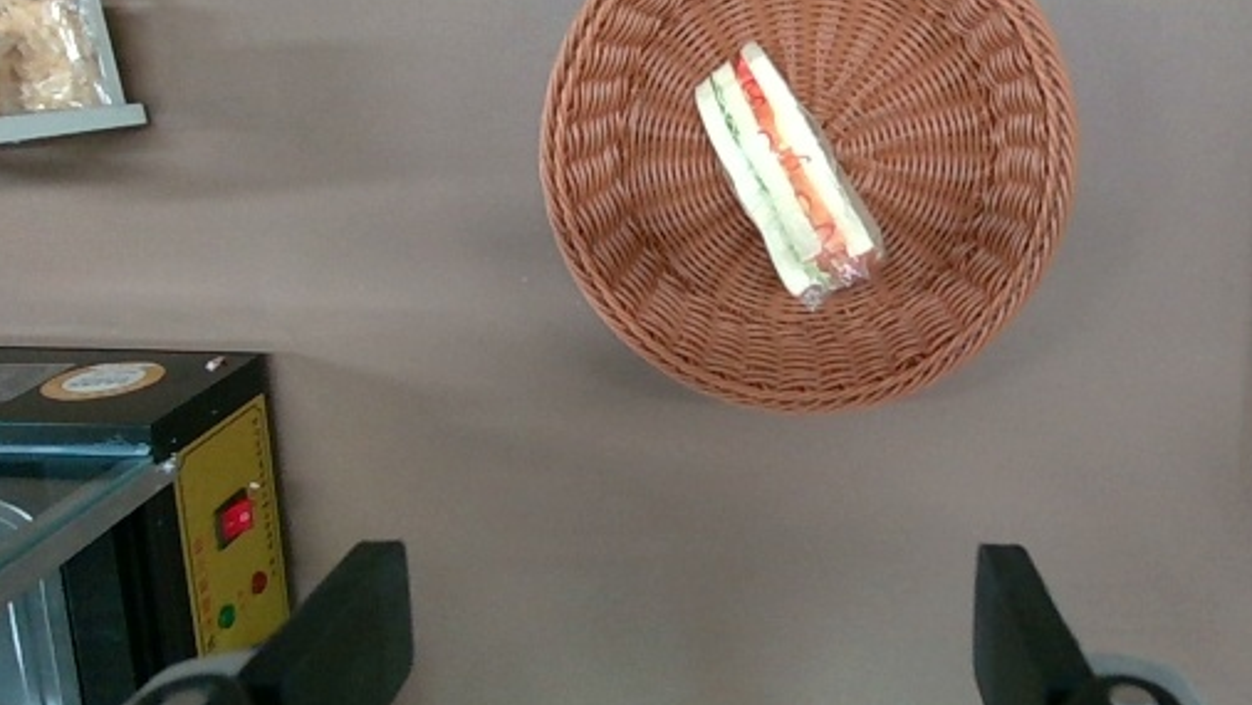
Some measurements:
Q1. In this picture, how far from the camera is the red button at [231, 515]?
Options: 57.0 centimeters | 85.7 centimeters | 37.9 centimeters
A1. 57.0 centimeters

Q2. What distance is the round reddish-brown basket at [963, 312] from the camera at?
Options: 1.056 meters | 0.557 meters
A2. 0.557 meters

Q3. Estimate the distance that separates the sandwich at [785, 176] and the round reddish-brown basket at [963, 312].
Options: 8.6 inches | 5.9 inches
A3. 5.9 inches

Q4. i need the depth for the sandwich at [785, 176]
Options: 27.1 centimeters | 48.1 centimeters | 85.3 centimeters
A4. 48.1 centimeters

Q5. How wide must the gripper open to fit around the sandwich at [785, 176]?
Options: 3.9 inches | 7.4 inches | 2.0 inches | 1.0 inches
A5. 2.0 inches

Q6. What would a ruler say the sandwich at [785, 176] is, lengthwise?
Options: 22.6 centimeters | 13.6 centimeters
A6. 13.6 centimeters

